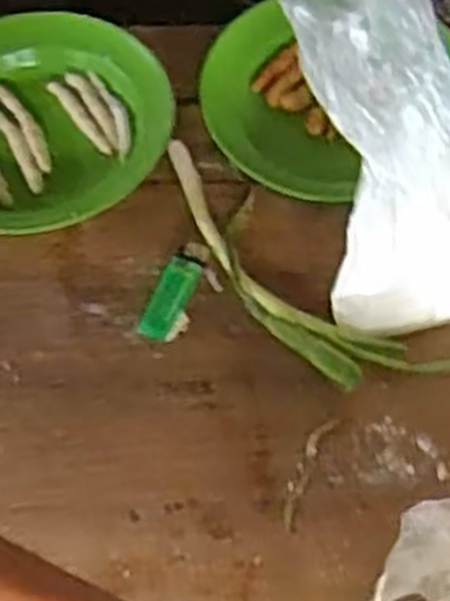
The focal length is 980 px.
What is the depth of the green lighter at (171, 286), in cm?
71.0
